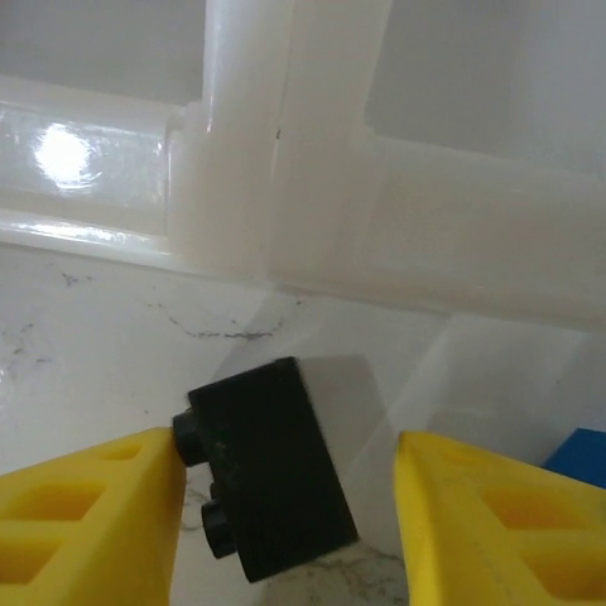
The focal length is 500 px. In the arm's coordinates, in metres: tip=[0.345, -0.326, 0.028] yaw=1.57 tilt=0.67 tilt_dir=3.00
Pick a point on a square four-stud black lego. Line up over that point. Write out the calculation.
Square four-stud black lego: at (277, 511)
Going straight down, the gripper lands at: (289, 454)
Offset right in the image ≈ -0.004 m
Offset up in the image ≈ -0.006 m
Image right, in the arm's axes = (cos(yaw), sin(yaw)) = (cos(1.57), sin(1.57)) = (0.001, 1.000)
Image up, in the arm's axes = (-sin(yaw), cos(yaw)) = (-1.000, 0.001)
Move = offset right × image right + offset up × image up = -0.004 × (0.001, 1.000) + (-0.006) × (-1.000, 0.001) = (0.006, -0.004) m
New position = tip + move = (0.345, -0.326) + (0.006, -0.004) = (0.351, -0.330) m
Distance to move = √(0.006² + (-0.004)²) = 0.007 m
Already lined up (within 0.02 m)? 0.007 < 0.02, so yes
